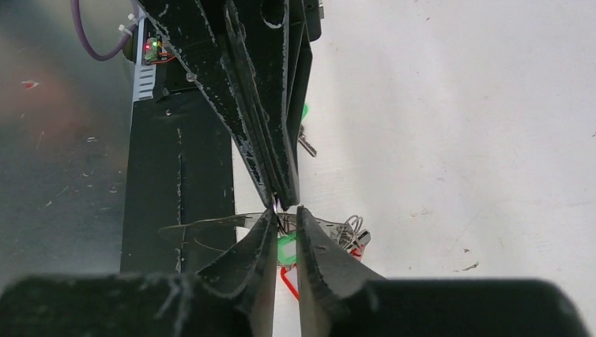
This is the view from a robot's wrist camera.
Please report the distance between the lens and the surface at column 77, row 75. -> 46.0 centimetres
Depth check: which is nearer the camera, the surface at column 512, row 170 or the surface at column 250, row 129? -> The surface at column 250, row 129
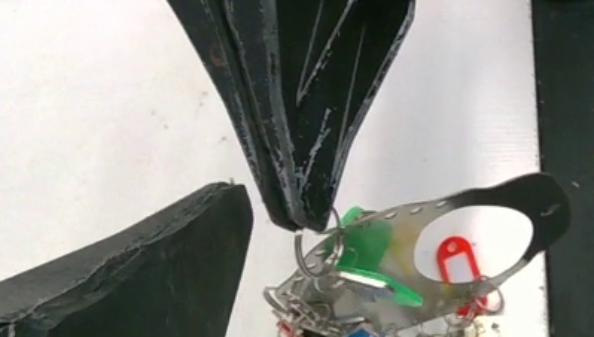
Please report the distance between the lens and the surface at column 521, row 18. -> 42.8 centimetres
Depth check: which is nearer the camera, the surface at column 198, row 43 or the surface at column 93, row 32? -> The surface at column 198, row 43
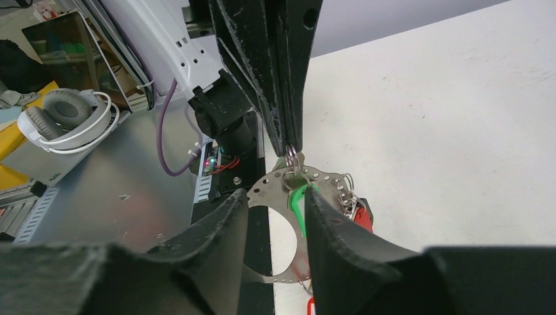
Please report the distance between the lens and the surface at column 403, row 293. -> 4.1 centimetres
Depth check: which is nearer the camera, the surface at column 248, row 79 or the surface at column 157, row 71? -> The surface at column 248, row 79
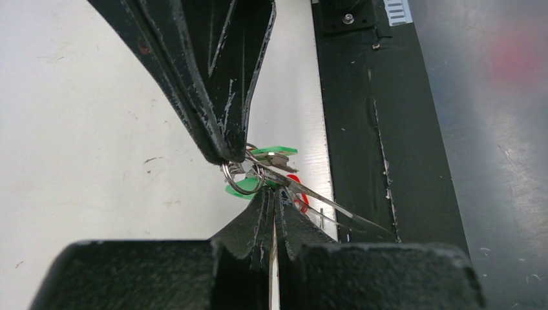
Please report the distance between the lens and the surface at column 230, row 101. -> 12.6 centimetres
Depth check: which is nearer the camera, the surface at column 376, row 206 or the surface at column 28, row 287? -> The surface at column 376, row 206
